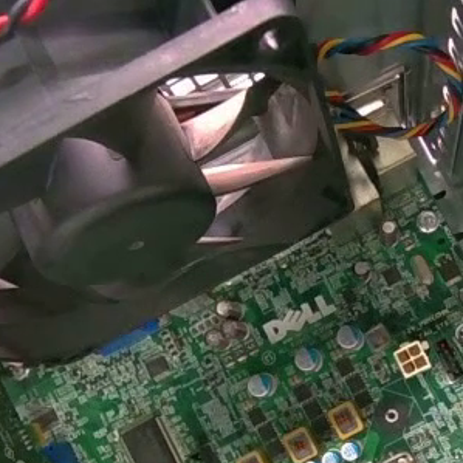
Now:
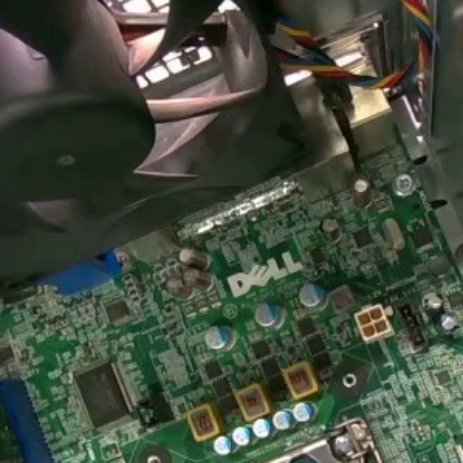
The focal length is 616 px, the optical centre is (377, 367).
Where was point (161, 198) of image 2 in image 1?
[207, 262]
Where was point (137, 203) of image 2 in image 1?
[185, 268]
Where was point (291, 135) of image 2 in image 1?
[336, 195]
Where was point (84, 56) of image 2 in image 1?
[155, 150]
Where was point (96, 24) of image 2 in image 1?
[162, 118]
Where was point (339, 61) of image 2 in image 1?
[362, 110]
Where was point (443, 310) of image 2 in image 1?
out of view
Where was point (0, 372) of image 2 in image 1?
[47, 436]
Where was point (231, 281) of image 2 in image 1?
[267, 328]
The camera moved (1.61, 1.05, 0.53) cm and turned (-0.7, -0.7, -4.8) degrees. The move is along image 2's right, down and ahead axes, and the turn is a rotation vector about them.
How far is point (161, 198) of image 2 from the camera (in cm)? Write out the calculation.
Same point in image 1: (207, 262)
Lens distortion: small
With the camera's turn undone = (207, 262) rotated by (0.7, 0.7, 4.8) degrees = (224, 241)
Parallax in x = 224 - 161 = 63 px
Pixels from centre = 224 - 377 = -153 px
Depth = (focal length * move right - pixels from centre * move ahead) / parallax = (616 * 1.61 - (-153) * 0.53) / 63 = (991.76 - (-81.09)) / 63 = 1072.85 / 63 = 17.0 cm
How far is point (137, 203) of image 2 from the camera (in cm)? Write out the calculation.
Same point in image 1: (185, 268)
Lens distortion: small
With the camera's turn undone = (185, 268) rotated by (0.7, 0.7, 4.8) degrees = (202, 245)
Parallax in x = 202 - 137 = 65 px
Pixels from centre = 202 - 377 = -175 px
Depth = (focal length * move right - pixels from centre * move ahead) / parallax = (616 * 1.61 - (-175) * 0.53) / 65 = (991.76 - (-92.75)) / 65 = 1084.51 / 65 = 16.7 cm
